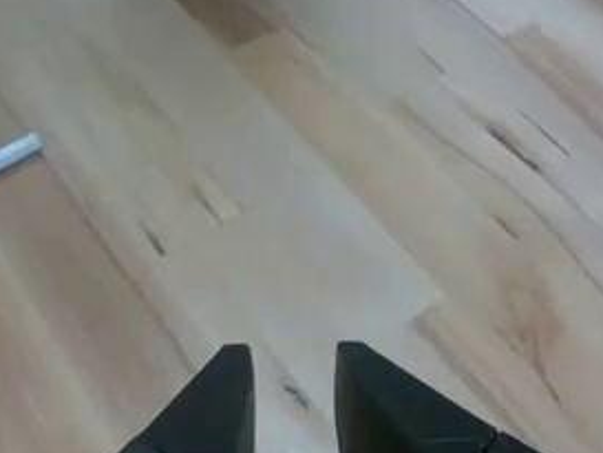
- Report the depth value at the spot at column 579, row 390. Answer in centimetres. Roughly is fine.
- ~27 centimeters
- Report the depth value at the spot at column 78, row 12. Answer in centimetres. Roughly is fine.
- ~33 centimeters
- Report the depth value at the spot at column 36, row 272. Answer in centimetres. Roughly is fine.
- ~25 centimeters
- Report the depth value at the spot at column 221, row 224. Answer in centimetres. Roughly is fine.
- ~28 centimeters
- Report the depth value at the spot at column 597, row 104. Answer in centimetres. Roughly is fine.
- ~36 centimeters
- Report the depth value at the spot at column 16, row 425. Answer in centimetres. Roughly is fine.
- ~22 centimeters
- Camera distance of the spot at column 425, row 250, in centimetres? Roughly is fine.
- ~29 centimeters
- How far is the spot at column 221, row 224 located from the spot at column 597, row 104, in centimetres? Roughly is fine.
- ~20 centimeters
